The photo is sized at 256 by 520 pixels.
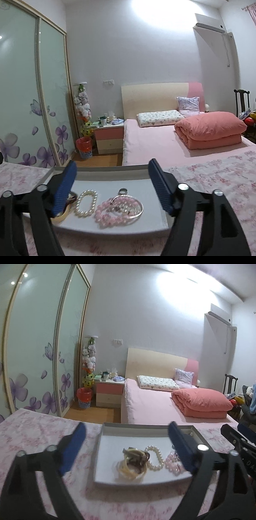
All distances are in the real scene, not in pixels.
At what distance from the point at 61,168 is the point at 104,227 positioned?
0.785 ft

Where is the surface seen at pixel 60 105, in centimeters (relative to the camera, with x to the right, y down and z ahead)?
(-99.0, -34.1, 173.3)

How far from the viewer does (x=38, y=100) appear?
48.78 inches

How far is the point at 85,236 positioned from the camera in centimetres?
16.0

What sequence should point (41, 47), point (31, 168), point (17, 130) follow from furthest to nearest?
point (41, 47), point (17, 130), point (31, 168)

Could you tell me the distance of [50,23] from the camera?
1.218 metres

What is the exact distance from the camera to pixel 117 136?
76.43 inches

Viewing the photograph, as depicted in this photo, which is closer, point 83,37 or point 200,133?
point 200,133

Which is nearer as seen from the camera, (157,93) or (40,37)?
(40,37)

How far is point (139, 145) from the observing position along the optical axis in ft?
4.127

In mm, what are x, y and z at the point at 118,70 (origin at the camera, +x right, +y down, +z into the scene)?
(-132, -957, 2022)

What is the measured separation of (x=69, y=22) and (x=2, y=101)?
2117mm

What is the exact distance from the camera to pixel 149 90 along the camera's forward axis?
2044 millimetres

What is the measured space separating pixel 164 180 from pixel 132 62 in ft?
7.236

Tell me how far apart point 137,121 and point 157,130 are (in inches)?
19.25

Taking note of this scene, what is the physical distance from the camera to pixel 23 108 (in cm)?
97.6

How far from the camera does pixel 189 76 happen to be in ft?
6.627

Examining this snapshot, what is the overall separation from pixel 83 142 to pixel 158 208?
187.1 centimetres

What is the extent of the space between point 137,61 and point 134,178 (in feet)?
6.760

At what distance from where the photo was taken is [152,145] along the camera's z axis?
122.5 centimetres

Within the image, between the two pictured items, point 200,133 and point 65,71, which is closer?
point 200,133

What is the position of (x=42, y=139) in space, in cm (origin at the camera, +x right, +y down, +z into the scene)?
(-98.7, 14.0, 128.8)

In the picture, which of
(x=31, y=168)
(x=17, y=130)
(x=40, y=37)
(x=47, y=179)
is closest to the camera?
(x=47, y=179)
